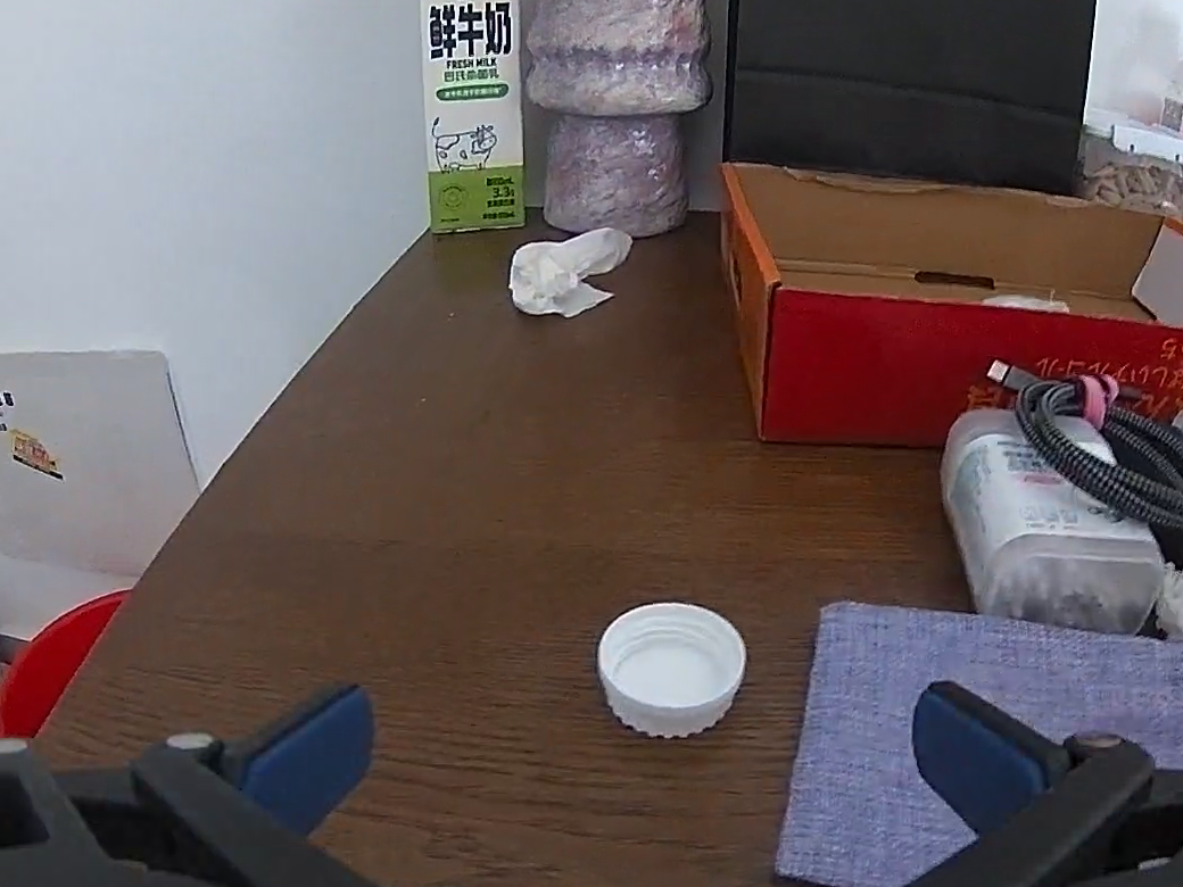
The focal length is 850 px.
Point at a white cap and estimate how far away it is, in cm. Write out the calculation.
Location: (671, 669)
Edge pixels: (596, 670), (745, 670)
Size in the image = 745 − 596 = 149 px
Physical size ≈ 4.2 cm
Depth = focal length × physical size / size in the image = 850 × 4.2 / 149 = 24.0 cm
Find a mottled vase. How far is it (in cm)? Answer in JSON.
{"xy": [615, 72], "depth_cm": 52.1}
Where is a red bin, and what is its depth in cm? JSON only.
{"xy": [49, 663], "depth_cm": 83.1}
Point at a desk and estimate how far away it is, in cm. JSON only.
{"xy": [449, 459], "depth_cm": 35.1}
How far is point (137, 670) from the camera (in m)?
0.240
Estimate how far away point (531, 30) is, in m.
0.535
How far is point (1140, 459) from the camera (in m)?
0.294
